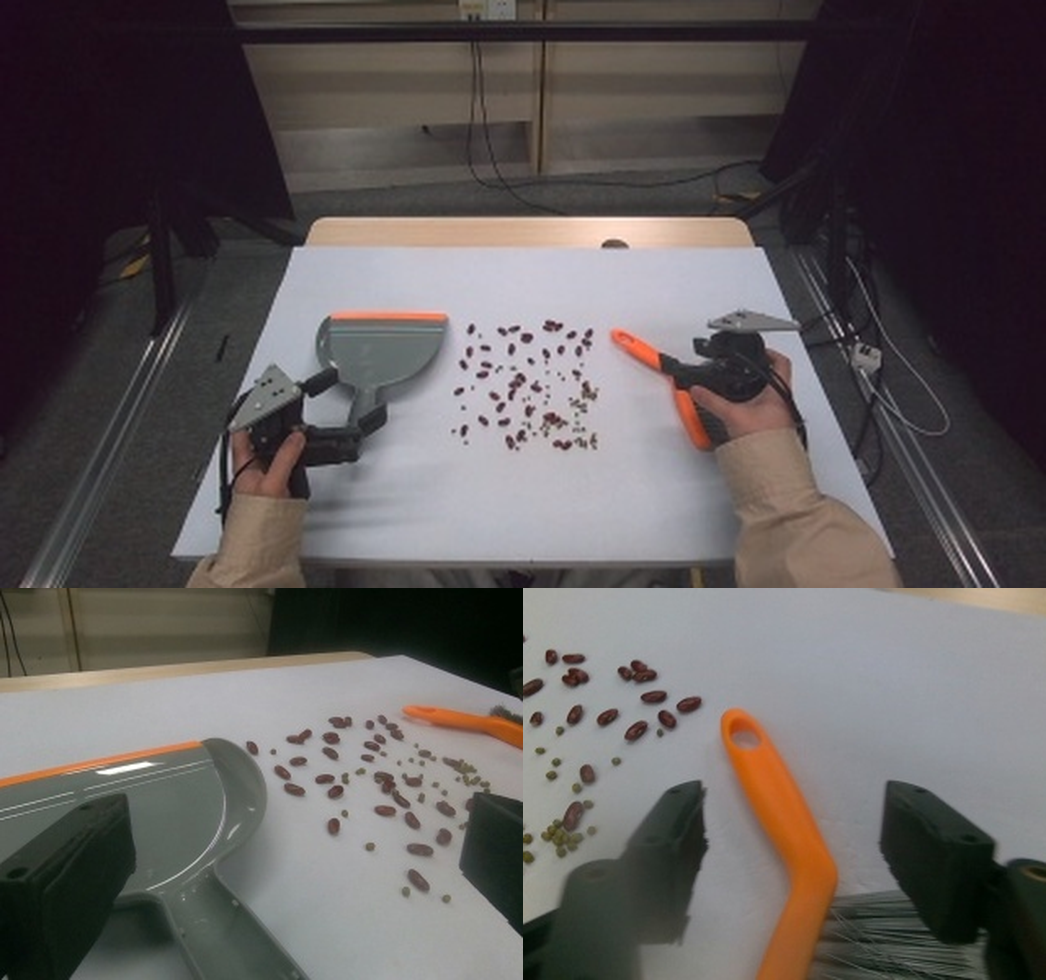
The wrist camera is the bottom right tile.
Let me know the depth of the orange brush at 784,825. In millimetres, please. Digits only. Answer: 163
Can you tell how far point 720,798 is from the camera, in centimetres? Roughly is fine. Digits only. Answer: 18
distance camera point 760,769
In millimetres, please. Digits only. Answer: 181
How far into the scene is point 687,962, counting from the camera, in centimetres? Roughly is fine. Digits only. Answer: 14
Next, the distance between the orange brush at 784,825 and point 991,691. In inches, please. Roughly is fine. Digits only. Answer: 6
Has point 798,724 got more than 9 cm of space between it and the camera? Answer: Yes.
